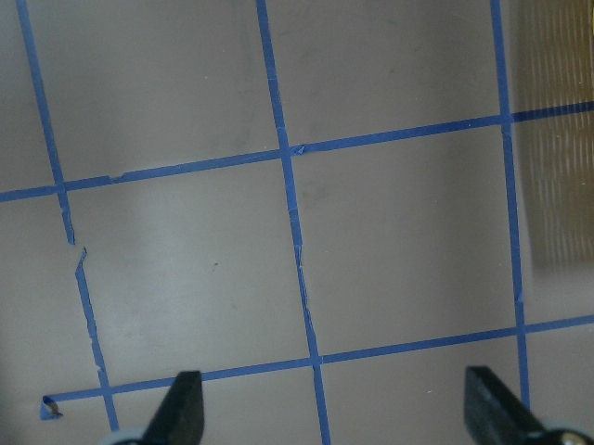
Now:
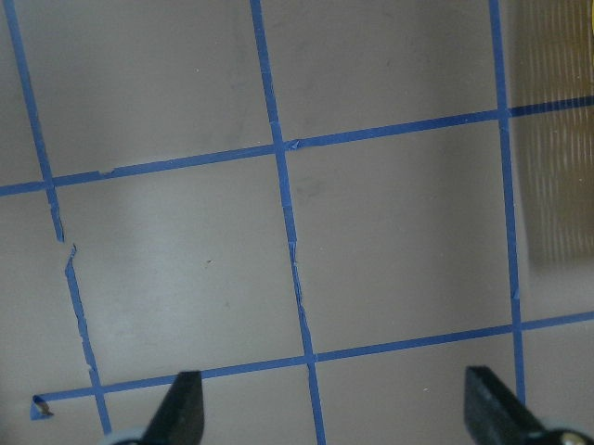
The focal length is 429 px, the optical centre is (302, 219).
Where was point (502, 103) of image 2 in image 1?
[505, 108]
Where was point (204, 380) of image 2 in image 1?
[209, 381]
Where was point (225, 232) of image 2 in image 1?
[232, 235]
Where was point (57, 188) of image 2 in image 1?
[68, 192]
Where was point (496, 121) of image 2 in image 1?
[498, 127]
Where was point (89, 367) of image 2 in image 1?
[98, 368]
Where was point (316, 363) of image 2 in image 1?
[322, 365]
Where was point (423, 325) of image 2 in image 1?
[427, 328]
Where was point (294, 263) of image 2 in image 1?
[300, 266]
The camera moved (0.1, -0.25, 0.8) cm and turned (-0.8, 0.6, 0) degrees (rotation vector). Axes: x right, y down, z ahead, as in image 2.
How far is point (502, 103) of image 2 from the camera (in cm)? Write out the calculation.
In image 1: (505, 108)
Lens distortion: small
With the camera's turn undone = (505, 108) rotated by (0.8, -0.6, 0) degrees = (500, 102)
Parallax in x = 500 - 502 = -2 px, too small to triangulate
Depth by eye ≈ 45.1 cm
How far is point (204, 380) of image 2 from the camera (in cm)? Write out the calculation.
In image 1: (209, 381)
Lens distortion: small
With the camera's turn undone = (209, 381) rotated by (0.8, -0.6, 0) degrees = (205, 375)
Parallax in y = 375 - 380 = -5 px, too small to triangulate
Depth by eye ≈ 49.3 cm
